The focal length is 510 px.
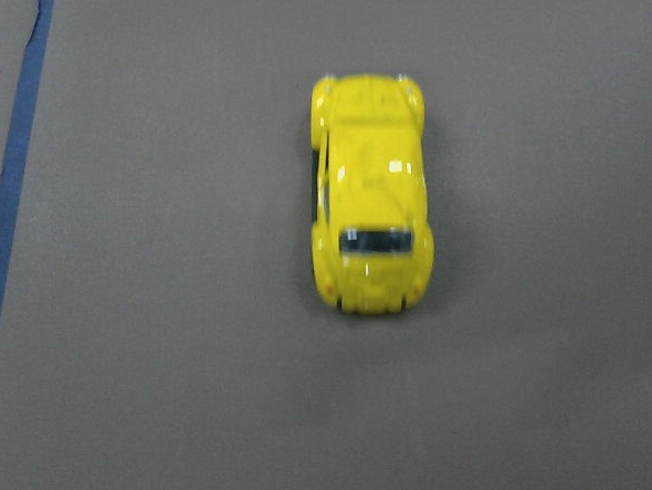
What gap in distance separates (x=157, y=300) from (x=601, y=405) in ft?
0.58

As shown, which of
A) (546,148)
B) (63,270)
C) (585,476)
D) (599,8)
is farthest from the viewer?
(599,8)

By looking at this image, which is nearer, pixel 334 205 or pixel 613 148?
pixel 334 205

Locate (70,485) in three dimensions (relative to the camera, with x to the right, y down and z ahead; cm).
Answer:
(-9.3, 8.7, 18.5)

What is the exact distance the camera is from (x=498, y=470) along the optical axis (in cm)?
18.6

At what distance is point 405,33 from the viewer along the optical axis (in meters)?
0.25

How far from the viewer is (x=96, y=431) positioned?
7.49 inches

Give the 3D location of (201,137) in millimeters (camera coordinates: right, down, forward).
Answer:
(-56, -49, 233)

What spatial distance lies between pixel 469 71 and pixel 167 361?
0.619ft

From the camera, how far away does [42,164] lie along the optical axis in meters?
0.23

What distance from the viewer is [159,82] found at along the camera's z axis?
24.3cm

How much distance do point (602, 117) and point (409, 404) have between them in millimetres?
160

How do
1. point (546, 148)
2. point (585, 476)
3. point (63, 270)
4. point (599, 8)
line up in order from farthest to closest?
point (599, 8), point (546, 148), point (63, 270), point (585, 476)

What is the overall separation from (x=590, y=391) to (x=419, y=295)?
0.07 meters

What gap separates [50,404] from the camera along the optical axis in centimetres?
19.4

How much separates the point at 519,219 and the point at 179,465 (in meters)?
0.17

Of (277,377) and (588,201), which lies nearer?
(277,377)

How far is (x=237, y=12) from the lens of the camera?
0.26m

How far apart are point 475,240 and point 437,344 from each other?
4.8 centimetres

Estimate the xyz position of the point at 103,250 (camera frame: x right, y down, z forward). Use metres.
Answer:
(-0.093, 0.002, 0.214)

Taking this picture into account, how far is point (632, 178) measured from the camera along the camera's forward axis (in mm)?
228

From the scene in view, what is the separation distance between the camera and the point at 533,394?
195mm

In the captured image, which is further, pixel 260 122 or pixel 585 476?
pixel 260 122
